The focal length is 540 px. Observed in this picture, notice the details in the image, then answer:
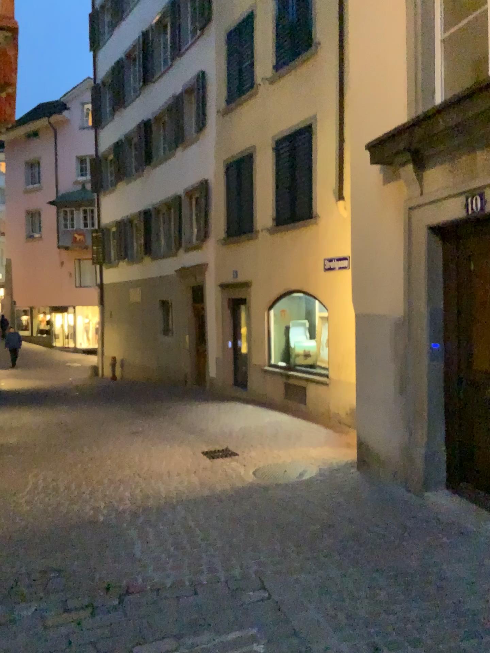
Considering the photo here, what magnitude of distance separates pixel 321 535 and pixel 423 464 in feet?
4.69

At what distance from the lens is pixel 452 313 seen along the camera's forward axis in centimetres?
465

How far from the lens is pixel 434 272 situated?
15.3 ft

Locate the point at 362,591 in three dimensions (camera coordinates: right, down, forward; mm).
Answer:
(659, 1517, 3027)

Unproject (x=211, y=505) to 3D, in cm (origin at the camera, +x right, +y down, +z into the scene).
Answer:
(-27, 157, 460)

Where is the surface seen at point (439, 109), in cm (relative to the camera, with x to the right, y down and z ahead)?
(145, -156, 404)

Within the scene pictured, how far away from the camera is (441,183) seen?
441cm

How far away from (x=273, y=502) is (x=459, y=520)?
4.83ft

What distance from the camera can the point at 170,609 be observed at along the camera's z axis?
2.91 metres

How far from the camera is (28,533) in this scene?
13.4 ft

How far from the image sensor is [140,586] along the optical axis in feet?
10.5

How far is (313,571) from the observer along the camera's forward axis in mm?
3309

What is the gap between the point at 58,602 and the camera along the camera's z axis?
3045 mm

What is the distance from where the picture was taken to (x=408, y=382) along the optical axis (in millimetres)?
4898
